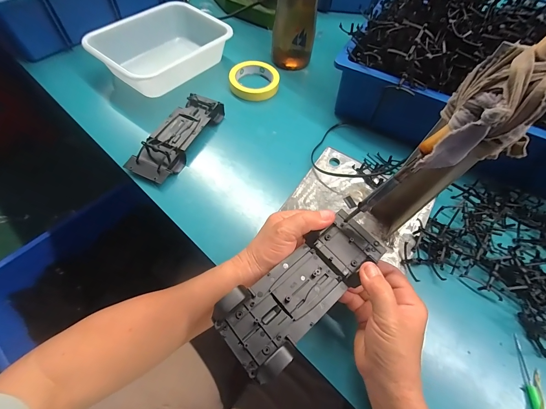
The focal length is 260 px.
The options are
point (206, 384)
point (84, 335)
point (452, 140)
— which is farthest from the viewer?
point (206, 384)

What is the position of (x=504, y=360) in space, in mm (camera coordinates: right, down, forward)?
(281, 190, 320)

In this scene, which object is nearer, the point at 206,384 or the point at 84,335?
the point at 84,335

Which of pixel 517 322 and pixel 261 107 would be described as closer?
pixel 517 322

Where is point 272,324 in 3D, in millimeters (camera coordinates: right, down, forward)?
(0, 116, 256)

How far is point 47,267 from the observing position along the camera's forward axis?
0.808 meters

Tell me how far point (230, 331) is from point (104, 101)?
0.500 metres

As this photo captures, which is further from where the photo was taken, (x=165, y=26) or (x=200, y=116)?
(x=165, y=26)

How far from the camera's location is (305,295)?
0.273 metres

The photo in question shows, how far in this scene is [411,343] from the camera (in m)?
0.247

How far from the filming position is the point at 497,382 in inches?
12.02

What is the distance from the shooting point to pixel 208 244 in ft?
1.232

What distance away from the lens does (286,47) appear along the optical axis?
0.564m

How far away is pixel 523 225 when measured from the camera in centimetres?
40.6

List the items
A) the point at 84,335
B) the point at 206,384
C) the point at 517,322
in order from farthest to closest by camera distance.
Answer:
1. the point at 206,384
2. the point at 517,322
3. the point at 84,335

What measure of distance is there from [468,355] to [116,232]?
99.9 centimetres

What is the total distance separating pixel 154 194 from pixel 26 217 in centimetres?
104.2

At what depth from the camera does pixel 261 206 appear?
40.8 cm

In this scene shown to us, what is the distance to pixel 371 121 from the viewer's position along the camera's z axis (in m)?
0.480

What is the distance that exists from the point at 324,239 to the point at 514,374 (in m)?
0.278

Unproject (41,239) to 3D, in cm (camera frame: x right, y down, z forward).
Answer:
(-68.0, 10.3, 77.5)

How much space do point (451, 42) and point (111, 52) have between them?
0.598 metres

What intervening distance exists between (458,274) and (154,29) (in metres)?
0.723
